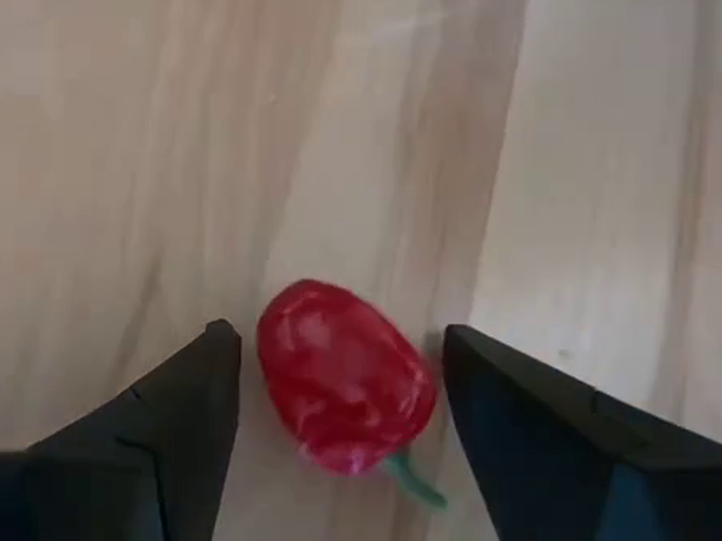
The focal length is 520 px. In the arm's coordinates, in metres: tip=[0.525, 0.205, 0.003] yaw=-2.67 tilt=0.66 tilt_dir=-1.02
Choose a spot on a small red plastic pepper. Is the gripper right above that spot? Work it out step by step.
Small red plastic pepper: pixel (349, 379)
Spot straight below the gripper: (346, 345)
Error right in the picture ≈ 0.000 m
Error up in the picture ≈ -0.008 m
Picture right, in the arm's axes = (cos(yaw), sin(yaw)) = (cos(-2.67), sin(-2.67)) = (-0.891, -0.454)
Picture up, in the arm's axes = (-sin(yaw), cos(yaw)) = (0.454, -0.891)
Move = error right × picture right + error up × picture up = 0.000 × (-0.891, -0.454) + (-0.008) × (0.454, -0.891) = (-0.004, 0.007) m
Goal = tip + move = (0.525, 0.205) + (-0.004, 0.007) = (0.521, 0.212) m
Distance to move = √((-0.004)² + 0.007²) = 0.008 m
Lined up (within 0.02 m)? 0.008 < 0.02, so yes
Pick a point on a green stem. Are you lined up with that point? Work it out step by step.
Green stem: pixel (402, 471)
Spot straight below the gripper: (346, 345)
Error right in the picture ≈ 0.011 m
Error up in the picture ≈ -0.025 m
Picture right, in the arm's axes = (cos(yaw), sin(yaw)) = (cos(-2.67), sin(-2.67)) = (-0.891, -0.454)
Picture up, in the arm's axes = (-sin(yaw), cos(yaw)) = (0.454, -0.891)
Move = error right × picture right + error up × picture up = 0.011 × (-0.891, -0.454) + (-0.025) × (0.454, -0.891) = (-0.021, 0.017) m
Goal = tip + move = (0.525, 0.205) + (-0.021, 0.017) = (0.504, 0.222) m
Distance to move = √((-0.021)² + 0.017²) = 0.027 m
Lined up (within 0.02 m)? 0.027 ≥ 0.02, so no
